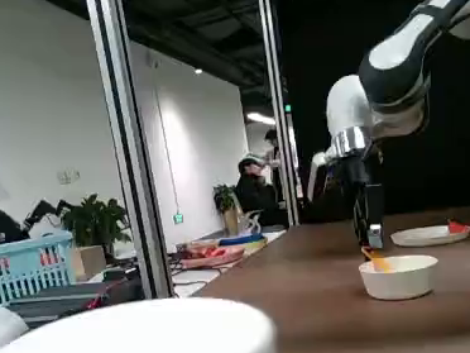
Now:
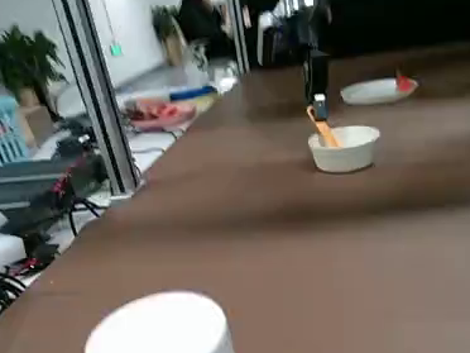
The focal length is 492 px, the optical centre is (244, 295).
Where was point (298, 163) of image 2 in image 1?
[348, 292]
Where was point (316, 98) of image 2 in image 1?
[371, 228]
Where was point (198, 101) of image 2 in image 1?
[247, 246]
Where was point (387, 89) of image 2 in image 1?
[439, 233]
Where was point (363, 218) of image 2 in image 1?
[425, 340]
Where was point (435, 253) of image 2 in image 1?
out of view
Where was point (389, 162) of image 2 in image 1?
[450, 290]
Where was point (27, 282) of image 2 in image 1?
out of view
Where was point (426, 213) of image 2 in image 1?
out of view
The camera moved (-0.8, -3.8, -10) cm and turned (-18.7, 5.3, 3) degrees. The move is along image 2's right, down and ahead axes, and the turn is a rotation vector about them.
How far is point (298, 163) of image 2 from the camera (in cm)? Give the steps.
In image 1: (348, 292)
Lens distortion: small
Corrected for the turn = (348, 292) rotated by (18.7, -5.3, -3) degrees = (301, 122)
Disparity in y = 122 − 163 = -41 px
Pixels from centre = 122 − 295 = -173 px
Depth = (focal length × move down − pixels from centre × move ahead) ÷ disparity = (492 × (-3.8) − (-173) × (-10)) ÷ (-41) = (-1869.6 − 1730) ÷ (-41) = -3599.6 ÷ (-41) = 87.8 cm
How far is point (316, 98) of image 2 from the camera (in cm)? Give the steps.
In image 1: (371, 228)
Lens distortion: small
Corrected for the turn = (371, 228) rotated by (18.7, -5.3, -3) degrees = (326, 47)
Disparity in y = 47 − 98 = -51 px
Pixels from centre = 47 − 295 = -248 px
Depth = (focal length × move down − pixels from centre × move ahead) ÷ disparity = (492 × (-3.8) − (-248) × (-10)) ÷ (-51) = (-1869.6 − 2480) ÷ (-51) = -4349.6 ÷ (-51) = 85.3 cm
